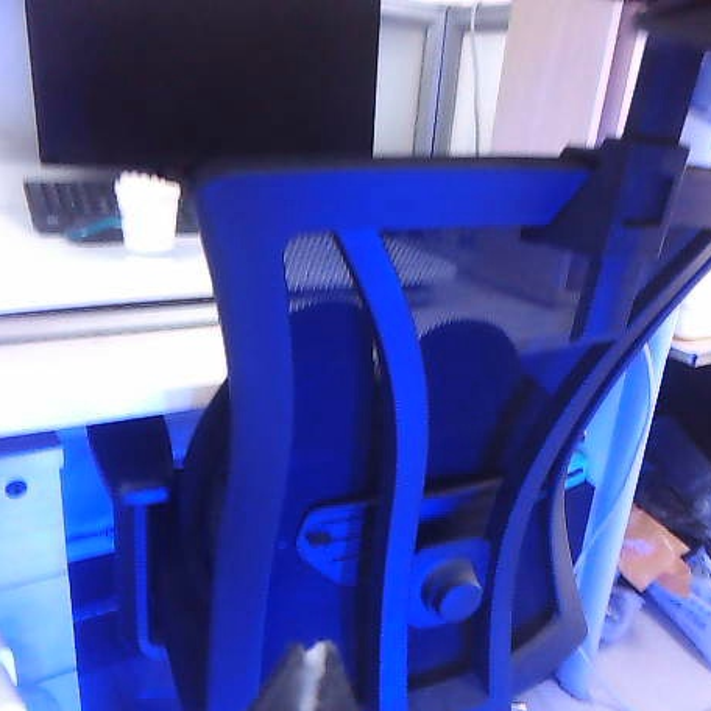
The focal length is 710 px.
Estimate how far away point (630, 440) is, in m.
1.10
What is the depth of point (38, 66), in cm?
99.6
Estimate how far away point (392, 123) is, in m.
1.39
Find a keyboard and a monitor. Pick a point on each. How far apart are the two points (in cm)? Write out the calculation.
Keyboard: at (61, 206), depth: about 101.6 cm
Monitor: at (169, 86), depth: about 108.0 cm
Offset in the image plane: about 23.9 cm
Depth offset = 108.0 - 101.6 = 6.4 cm
Distance = sqrt(offset in the image plane^2 + depth offset^2) = sqrt(23.9^2 + 6.4^2) = 24.7 cm
